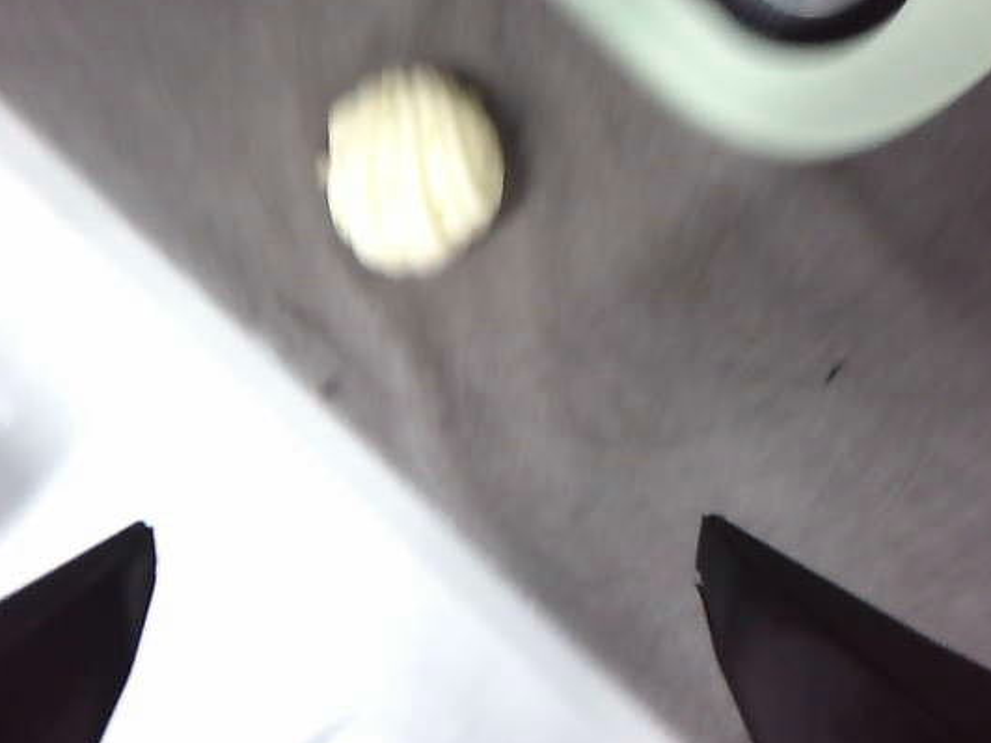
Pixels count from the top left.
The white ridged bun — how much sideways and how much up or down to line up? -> 0.4 cm left, 3.2 cm up
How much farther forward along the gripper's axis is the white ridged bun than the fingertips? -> 13.6 cm
